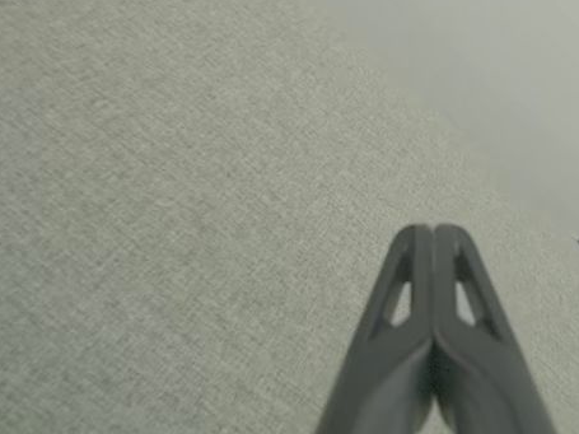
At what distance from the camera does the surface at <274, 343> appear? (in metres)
~0.219m
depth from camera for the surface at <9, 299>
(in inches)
~7.4in
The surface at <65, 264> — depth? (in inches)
~7.9in
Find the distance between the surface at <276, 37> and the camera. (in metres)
~0.352m
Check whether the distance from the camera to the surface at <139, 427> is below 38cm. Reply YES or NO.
YES
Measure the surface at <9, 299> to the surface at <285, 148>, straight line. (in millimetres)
~134mm
